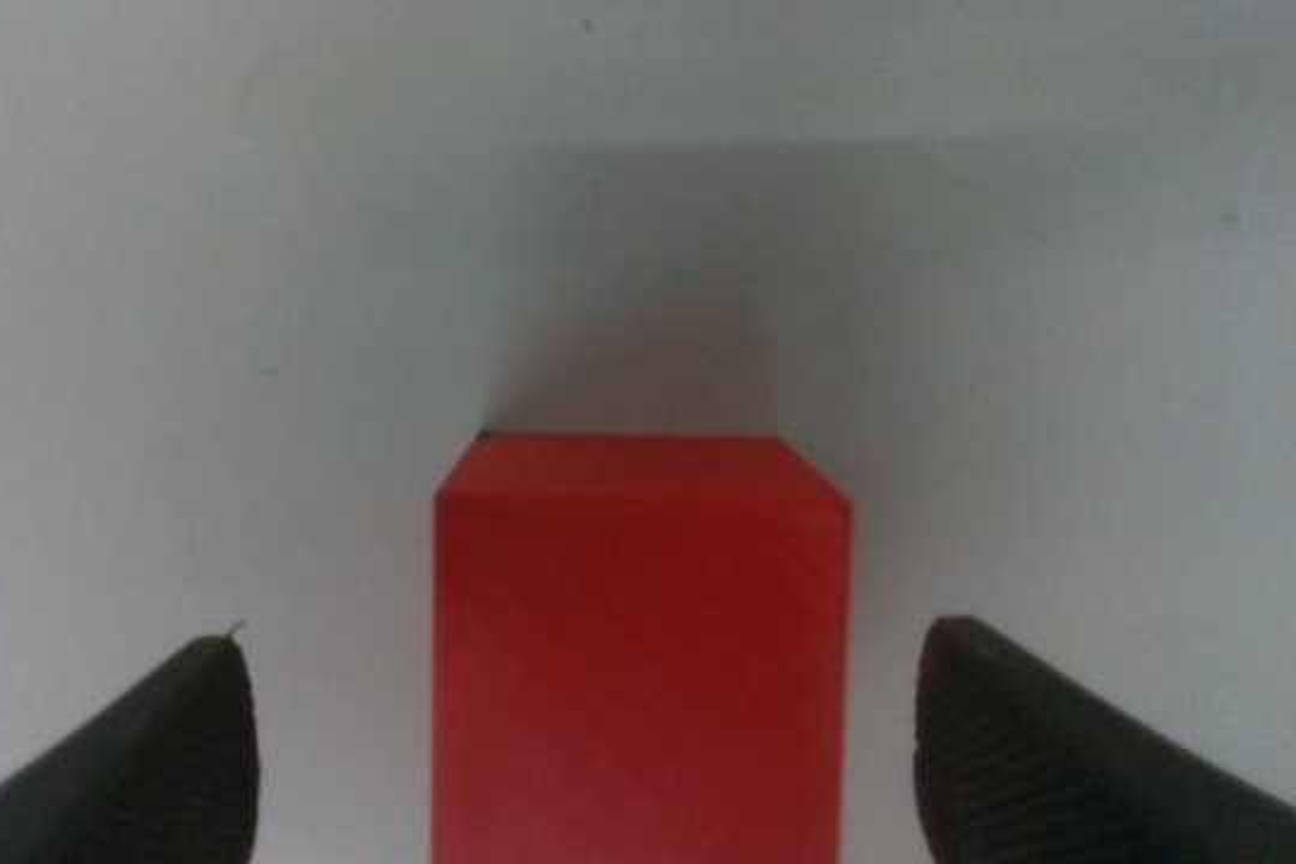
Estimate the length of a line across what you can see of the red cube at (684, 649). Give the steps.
Real size ≈ 5.1 cm
Edge pixels: (435, 649), (845, 649)
Size in pixels = 845 - 435 = 410 px
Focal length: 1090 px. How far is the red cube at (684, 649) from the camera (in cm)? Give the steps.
Depth = focal length * real size / size in pixels = 1090 * 5.1 / 410 = 13.6 cm
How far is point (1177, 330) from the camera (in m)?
0.169
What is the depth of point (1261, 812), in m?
0.079
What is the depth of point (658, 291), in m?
0.169
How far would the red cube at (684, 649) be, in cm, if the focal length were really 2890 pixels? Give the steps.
Depth = focal length * real size / size in pixels = 2890 * 5.1 / 410 = 35.9 cm
